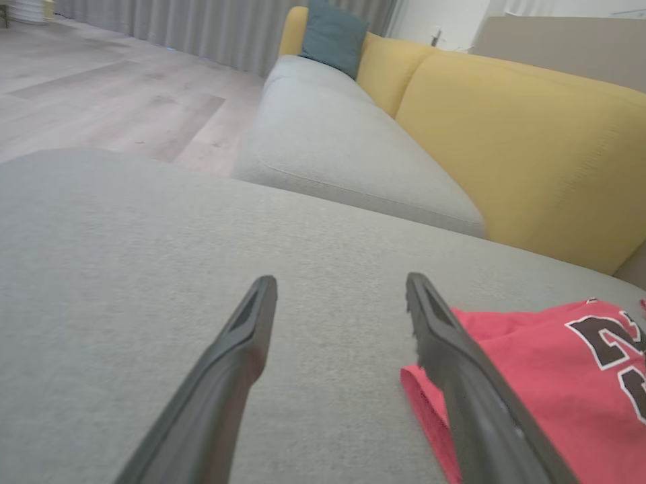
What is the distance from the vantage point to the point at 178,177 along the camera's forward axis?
395 mm

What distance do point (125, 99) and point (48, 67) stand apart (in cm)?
50.0

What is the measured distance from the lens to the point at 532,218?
68.4 centimetres

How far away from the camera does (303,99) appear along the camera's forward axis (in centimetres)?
106.4

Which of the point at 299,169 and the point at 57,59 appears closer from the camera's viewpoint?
the point at 299,169

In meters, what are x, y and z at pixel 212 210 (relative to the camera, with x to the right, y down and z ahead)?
(-0.114, -0.033, 0.347)

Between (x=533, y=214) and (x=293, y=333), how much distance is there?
661mm

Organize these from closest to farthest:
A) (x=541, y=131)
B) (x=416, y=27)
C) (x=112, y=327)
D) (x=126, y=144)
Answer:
1. (x=112, y=327)
2. (x=541, y=131)
3. (x=126, y=144)
4. (x=416, y=27)

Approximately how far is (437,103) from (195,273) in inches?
47.12

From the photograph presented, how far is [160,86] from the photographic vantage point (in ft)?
6.741

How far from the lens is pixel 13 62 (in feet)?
5.463

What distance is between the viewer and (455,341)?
7.5cm

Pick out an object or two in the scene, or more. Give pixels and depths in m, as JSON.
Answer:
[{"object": "garment", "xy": [555, 376], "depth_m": 0.227}]

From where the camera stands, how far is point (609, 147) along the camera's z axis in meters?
0.578

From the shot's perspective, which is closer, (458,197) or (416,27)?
(458,197)

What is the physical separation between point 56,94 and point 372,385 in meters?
1.904

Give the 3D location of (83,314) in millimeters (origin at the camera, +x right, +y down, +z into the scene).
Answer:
(-149, 46, 206)

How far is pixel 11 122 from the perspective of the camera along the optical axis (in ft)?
3.811
